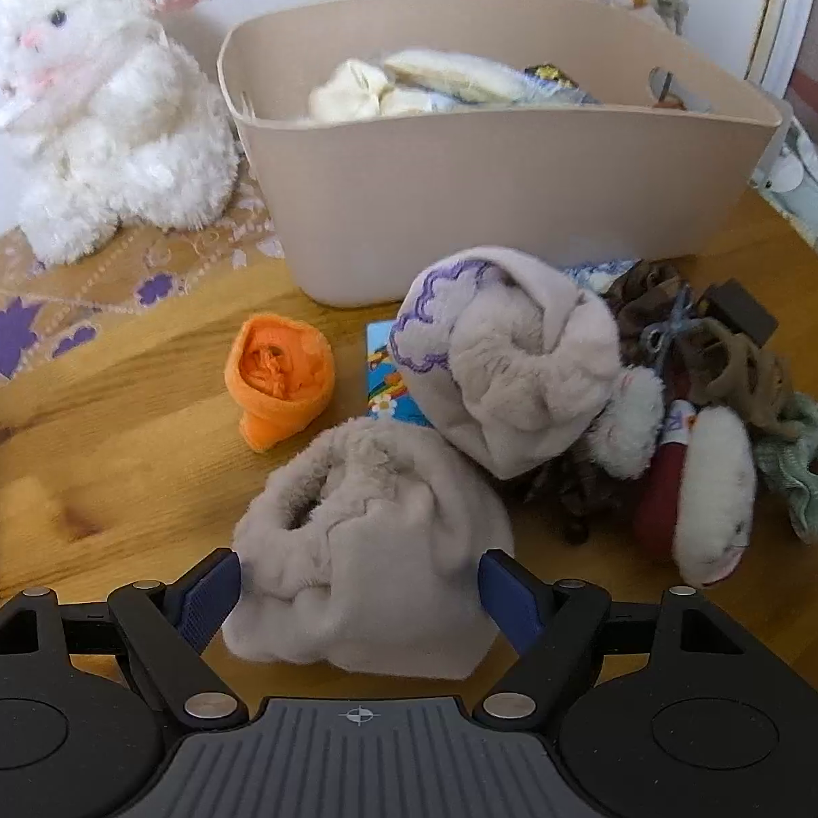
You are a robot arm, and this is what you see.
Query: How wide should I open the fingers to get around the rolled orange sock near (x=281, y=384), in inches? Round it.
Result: 2 inches
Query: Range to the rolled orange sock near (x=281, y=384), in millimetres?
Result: 224 millimetres
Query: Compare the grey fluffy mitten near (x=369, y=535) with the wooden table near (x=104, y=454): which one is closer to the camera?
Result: The grey fluffy mitten
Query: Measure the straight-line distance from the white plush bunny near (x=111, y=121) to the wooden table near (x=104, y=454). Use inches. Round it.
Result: 8 inches
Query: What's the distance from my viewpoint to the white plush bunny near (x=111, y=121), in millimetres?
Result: 227 millimetres
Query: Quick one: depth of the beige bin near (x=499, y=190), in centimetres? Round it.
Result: 19 centimetres
